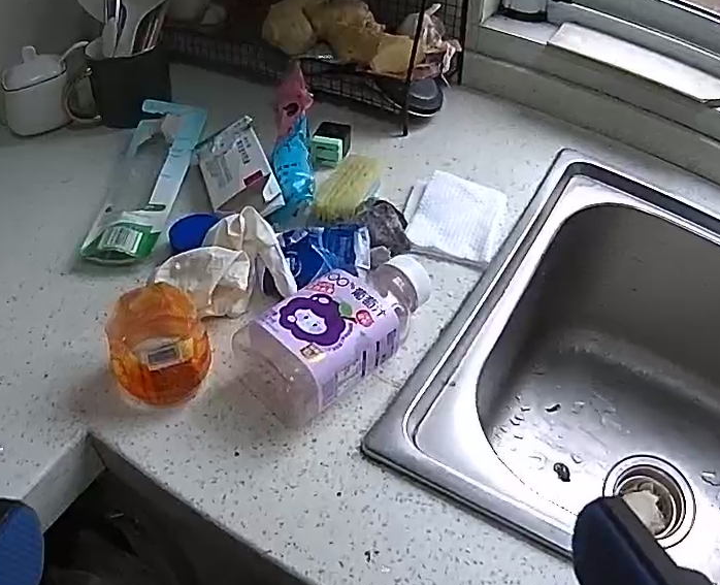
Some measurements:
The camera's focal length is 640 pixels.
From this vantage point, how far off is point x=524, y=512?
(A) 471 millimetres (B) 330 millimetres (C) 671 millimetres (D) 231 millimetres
B

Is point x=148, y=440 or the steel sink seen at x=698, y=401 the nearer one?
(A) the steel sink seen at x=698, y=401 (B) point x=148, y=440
B

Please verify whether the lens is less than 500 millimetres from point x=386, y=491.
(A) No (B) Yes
B

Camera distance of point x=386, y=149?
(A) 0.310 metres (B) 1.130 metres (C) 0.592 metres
C

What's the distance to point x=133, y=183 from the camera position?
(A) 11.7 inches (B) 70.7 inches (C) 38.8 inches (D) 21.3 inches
D

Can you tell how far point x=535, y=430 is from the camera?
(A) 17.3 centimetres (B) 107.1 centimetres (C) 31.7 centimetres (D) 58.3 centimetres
D

